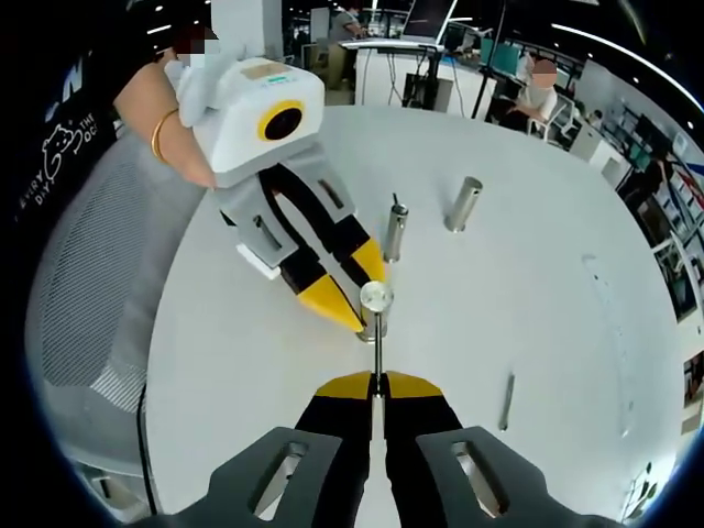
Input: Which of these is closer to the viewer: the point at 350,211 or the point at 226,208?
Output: The point at 226,208.
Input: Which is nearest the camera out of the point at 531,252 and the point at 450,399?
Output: The point at 450,399.
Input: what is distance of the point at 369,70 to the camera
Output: 138.6 centimetres.
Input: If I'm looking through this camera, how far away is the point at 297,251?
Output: 13.6 centimetres.
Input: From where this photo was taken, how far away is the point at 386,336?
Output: 18.4 centimetres.
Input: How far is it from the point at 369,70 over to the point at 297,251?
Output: 202.3 centimetres.
